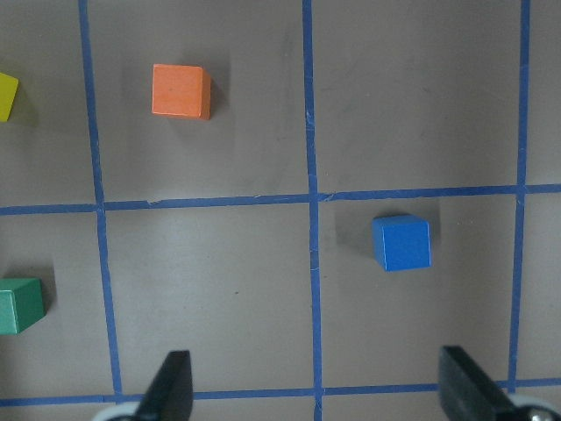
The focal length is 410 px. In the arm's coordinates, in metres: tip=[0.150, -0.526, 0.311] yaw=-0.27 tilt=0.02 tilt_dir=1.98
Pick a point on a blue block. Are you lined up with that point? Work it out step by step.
Blue block: pixel (400, 237)
Spot straight below the gripper: (297, 239)
Gap right in the image ≈ 0.105 m
Gap up in the image ≈ 0.009 m
Image right, in the arm's axes = (cos(yaw), sin(yaw)) = (cos(-0.27), sin(-0.27)) = (0.964, -0.267)
Image up, in the arm's axes = (-sin(yaw), cos(yaw)) = (0.267, 0.964)
Move = gap right * image right + gap up * image up = 0.105 * (0.964, -0.267) + 0.009 * (0.267, 0.964) = (0.104, -0.019) m
New position = tip + move = (0.150, -0.526) + (0.104, -0.019) = (0.254, -0.545) m
Length of the move = sqrt(0.104^2 + (-0.019)^2) = 0.106 m
Lined up (within 0.02 m)? 0.106 >= 0.02, so no
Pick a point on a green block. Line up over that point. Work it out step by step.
Green block: pixel (22, 309)
Spot straight below the gripper: (297, 239)
Gap right in the image ≈ -0.305 m
Gap up in the image ≈ -0.068 m
Image right, in the arm's axes = (cos(yaw), sin(yaw)) = (cos(-0.27), sin(-0.27)) = (0.964, -0.267)
Image up, in the arm's axes = (-sin(yaw), cos(yaw)) = (0.267, 0.964)
Move = gap right * image right + gap up * image up = -0.305 * (0.964, -0.267) + (-0.068) * (0.267, 0.964) = (-0.312, 0.016) m
New position = tip + move = (0.150, -0.526) + (-0.312, 0.016) = (-0.162, -0.510) m
Length of the move = sqrt((-0.312)^2 + 0.016^2) = 0.312 m
Already lined up (within 0.02 m)? 0.312 >= 0.02, so no
